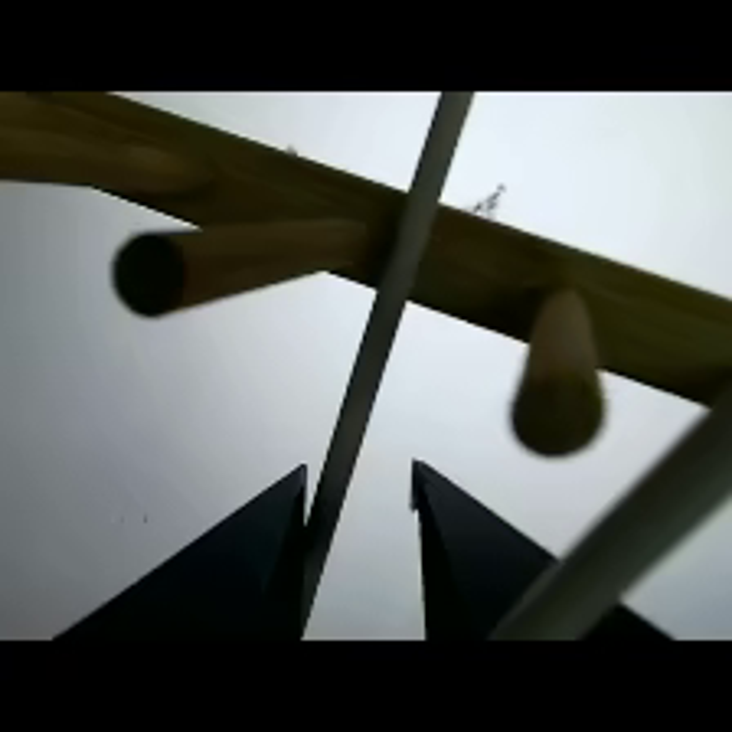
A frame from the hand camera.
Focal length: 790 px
How far does the point at x=27, y=338 lie from the point of view of this shot? (Unit: millimeters) Roughly is fine. Around 276 millimeters.
Which has the lower depth value, the point at x=665, y=220 or the point at x=60, y=521? The point at x=665, y=220.
Please tell me the depth of the point at x=63, y=295 as seen from the camera. (Unit: millimeters) Roughly is fine. Around 267 millimeters.
